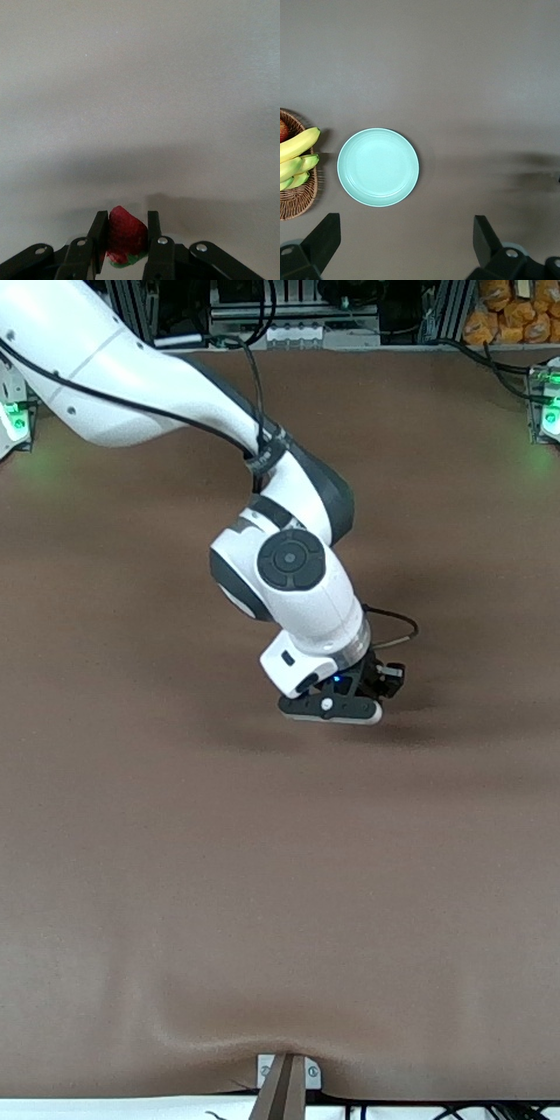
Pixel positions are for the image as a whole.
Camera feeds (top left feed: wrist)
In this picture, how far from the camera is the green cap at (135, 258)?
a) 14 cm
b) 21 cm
a) 14 cm
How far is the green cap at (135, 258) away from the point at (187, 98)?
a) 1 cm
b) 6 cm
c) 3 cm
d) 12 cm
d) 12 cm
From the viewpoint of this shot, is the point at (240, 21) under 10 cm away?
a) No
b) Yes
a) No
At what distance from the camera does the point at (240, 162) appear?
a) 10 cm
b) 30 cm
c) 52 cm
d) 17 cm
d) 17 cm
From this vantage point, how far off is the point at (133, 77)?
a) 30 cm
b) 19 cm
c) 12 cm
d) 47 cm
b) 19 cm
